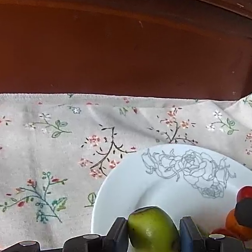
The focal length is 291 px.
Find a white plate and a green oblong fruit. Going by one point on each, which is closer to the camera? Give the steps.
White plate: at (132, 181), depth ≈ 22.9 cm
Green oblong fruit: at (153, 237), depth ≈ 13.6 cm
Depths: 13.6 < 22.9
Answer: green oblong fruit
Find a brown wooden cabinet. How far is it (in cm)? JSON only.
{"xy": [77, 41], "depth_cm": 23.3}
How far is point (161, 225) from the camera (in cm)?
13.9
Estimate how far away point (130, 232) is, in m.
0.14
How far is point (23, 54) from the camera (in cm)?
22.1
